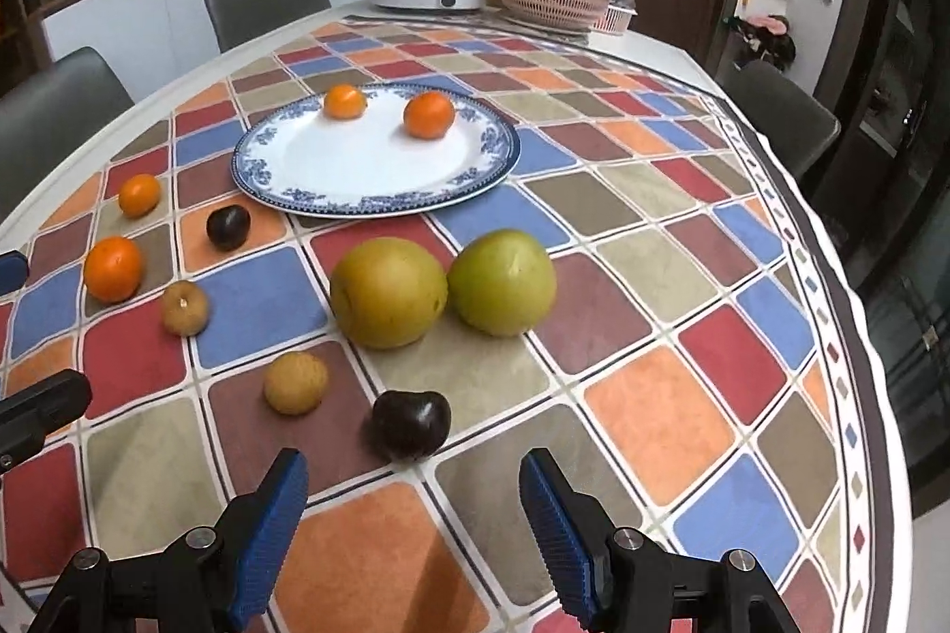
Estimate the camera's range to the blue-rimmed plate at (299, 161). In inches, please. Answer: Approximately 11.2 inches.
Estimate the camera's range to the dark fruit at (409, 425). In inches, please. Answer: Approximately 5.9 inches.
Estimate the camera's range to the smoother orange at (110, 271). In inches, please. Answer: Approximately 7.5 inches.
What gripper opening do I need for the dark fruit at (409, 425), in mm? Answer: 30 millimetres wide.
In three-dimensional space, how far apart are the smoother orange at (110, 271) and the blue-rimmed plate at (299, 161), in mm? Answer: I get 160 millimetres.
